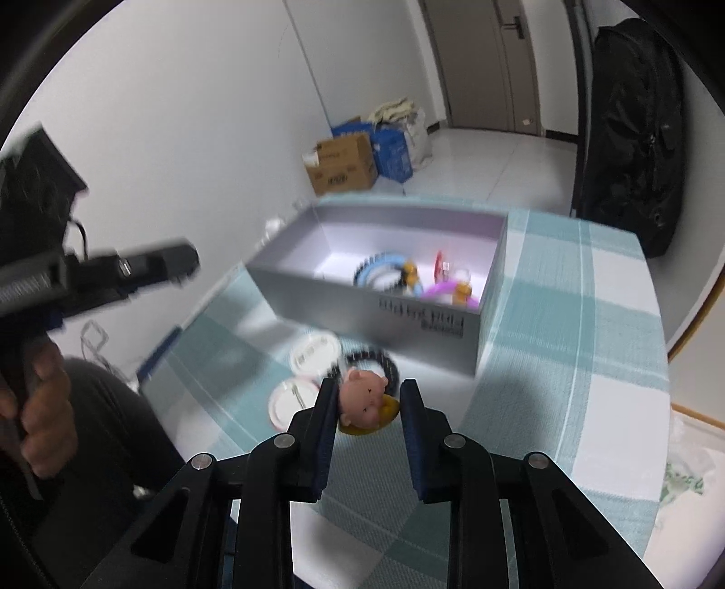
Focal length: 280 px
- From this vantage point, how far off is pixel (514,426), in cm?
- approximately 13.4cm
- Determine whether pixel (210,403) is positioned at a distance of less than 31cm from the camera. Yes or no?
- yes
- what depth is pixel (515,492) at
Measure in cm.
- approximately 6.1cm
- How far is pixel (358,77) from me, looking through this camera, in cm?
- approximately 116.3cm
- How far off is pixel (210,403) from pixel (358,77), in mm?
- approximately 1721mm
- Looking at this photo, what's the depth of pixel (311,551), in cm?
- approximately 11.0cm
